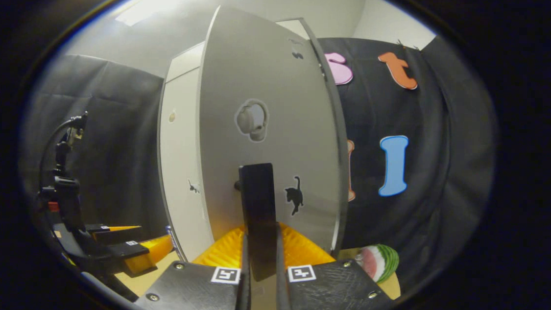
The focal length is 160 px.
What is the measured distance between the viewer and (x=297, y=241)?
0.10m

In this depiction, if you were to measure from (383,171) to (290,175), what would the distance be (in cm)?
57.7

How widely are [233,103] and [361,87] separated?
644mm

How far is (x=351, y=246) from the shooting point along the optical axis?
0.61 meters

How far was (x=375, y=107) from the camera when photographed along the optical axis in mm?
539

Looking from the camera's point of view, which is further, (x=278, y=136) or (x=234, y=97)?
(x=278, y=136)

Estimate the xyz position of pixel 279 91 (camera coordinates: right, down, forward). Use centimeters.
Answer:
(0.6, -9.2, 18.6)

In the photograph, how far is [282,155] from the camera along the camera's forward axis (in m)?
0.18

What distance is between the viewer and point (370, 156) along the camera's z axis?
22.44 inches

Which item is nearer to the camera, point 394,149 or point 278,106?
point 278,106

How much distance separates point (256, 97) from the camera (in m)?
0.16

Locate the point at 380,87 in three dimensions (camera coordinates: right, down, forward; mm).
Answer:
(469, -336, 515)

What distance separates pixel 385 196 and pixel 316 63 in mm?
648

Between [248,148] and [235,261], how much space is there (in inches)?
4.56

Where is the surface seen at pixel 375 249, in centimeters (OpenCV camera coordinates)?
(44.3, 44.2, 44.7)

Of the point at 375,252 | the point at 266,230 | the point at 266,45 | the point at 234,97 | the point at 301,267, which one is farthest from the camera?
the point at 375,252

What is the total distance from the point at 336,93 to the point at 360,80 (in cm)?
45.9

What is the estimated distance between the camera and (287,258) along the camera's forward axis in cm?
8.2

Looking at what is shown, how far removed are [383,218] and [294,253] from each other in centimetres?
73.7

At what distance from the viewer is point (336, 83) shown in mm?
580

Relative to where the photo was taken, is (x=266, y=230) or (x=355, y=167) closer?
(x=266, y=230)

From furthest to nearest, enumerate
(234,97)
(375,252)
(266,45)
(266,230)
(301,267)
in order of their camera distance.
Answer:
(375,252)
(266,45)
(234,97)
(266,230)
(301,267)

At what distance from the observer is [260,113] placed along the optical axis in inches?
6.51
